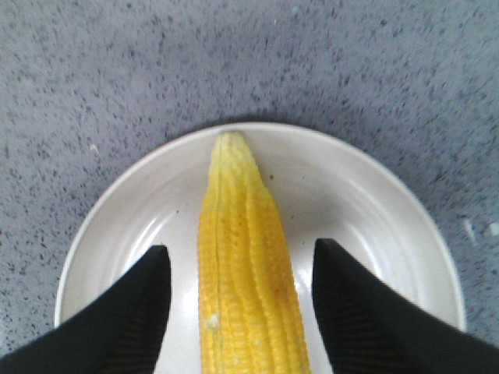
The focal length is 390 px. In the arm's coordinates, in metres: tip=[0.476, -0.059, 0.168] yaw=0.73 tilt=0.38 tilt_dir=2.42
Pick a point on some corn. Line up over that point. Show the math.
Corn: at (250, 317)
Spot straight below the gripper: (244, 242)
Gap right in the image ~ 0.003 m
Gap up in the image ~ -0.028 m
Image right, in the arm's axes = (cos(yaw), sin(yaw)) = (cos(0.73), sin(0.73)) = (0.745, 0.667)
Image up, in the arm's axes = (-sin(yaw), cos(yaw)) = (-0.667, 0.745)
Move = gap right * image right + gap up * image up = 0.003 * (0.745, 0.667) + (-0.028) * (-0.667, 0.745) = (0.021, -0.019) m
Target = tip + move = (0.476, -0.059) + (0.021, -0.019) = (0.497, -0.078) m
Distance to move = sqrt(0.021**2 + (-0.019)**2) = 0.028 m
Lined up before the move (within 0.02 m)? 0.028 >= 0.02, so no
